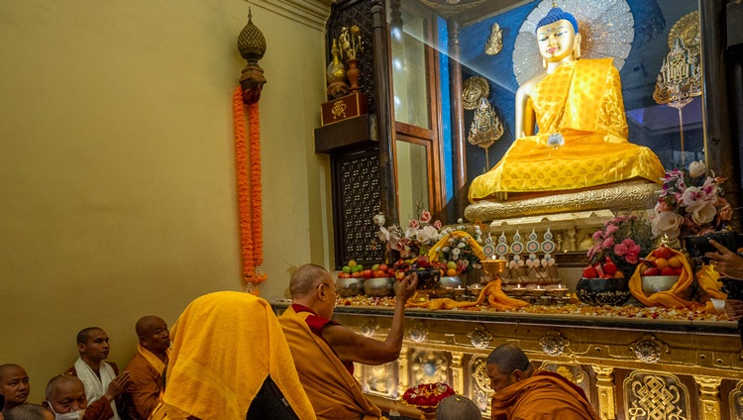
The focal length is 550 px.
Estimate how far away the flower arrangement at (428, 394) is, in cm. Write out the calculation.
Edges: (401, 396), (455, 393)
Actual size ~ 36.5 cm
Size in pixels = sqrt((455 - 401)**2 + (396 - 393)**2) = 54 px
Distance = focal length * actual size / size in pixels = 550 * 36.5 / 54 = 371.8 cm
